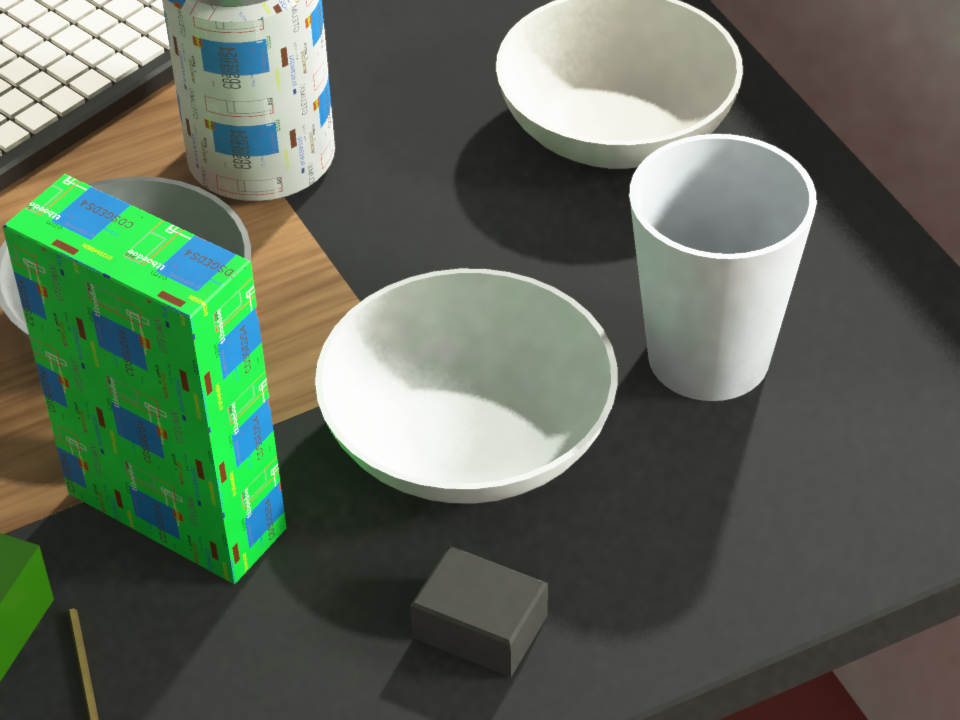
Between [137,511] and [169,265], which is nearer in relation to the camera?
[169,265]

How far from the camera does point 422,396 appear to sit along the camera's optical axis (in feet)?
3.275

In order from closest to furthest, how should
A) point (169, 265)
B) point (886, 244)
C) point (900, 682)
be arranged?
1. point (169, 265)
2. point (886, 244)
3. point (900, 682)

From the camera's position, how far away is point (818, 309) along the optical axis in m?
1.039

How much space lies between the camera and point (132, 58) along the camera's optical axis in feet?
3.809

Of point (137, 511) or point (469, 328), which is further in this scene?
point (469, 328)

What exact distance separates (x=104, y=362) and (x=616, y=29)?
16.21 inches

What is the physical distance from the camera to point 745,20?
4.606 feet

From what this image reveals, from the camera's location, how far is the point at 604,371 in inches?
38.05

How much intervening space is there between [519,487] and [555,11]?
335 millimetres

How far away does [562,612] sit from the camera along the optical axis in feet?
3.003

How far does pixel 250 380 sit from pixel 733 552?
0.755 ft

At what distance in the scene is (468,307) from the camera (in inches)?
39.75

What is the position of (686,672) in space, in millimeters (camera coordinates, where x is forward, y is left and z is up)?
(892, -87, -132)

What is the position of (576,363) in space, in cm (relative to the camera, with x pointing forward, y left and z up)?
(98.8, -4.5, -0.2)

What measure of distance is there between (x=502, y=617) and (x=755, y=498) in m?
0.144

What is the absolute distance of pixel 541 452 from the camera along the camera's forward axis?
97.2 cm
